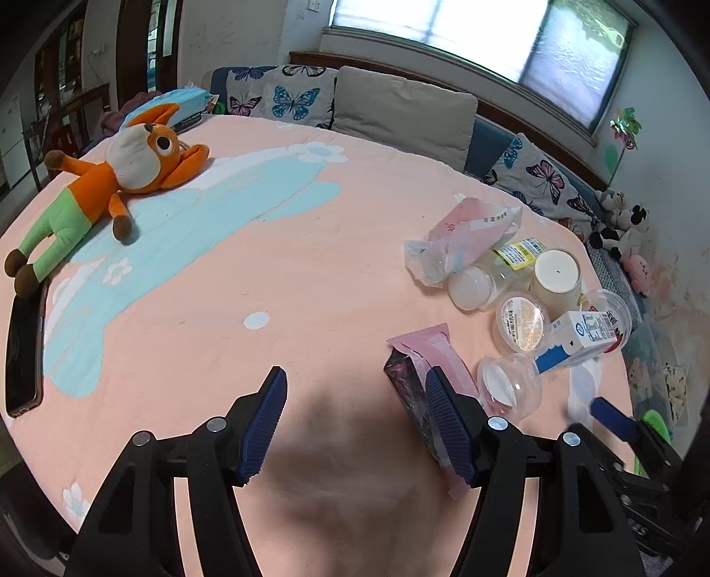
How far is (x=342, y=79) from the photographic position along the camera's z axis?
2.835 feet

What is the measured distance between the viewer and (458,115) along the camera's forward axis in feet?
2.77

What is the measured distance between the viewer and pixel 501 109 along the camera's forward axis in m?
1.06

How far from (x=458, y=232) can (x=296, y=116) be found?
110.2cm

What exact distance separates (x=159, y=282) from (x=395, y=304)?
0.22 metres

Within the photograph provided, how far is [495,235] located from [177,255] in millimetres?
301

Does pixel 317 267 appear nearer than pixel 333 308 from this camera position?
No

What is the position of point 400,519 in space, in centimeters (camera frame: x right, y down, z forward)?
(3.1, 14.4, 13.7)

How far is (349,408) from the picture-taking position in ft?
0.60

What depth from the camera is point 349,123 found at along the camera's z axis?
977 millimetres

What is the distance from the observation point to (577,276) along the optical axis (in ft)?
0.64

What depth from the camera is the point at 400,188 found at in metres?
0.38

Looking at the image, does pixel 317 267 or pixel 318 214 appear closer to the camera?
pixel 317 267

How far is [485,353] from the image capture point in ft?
0.77

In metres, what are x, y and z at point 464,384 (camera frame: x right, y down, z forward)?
(0.079, 0.059, 0.179)

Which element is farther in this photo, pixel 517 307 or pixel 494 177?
pixel 494 177

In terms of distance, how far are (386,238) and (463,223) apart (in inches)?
4.44

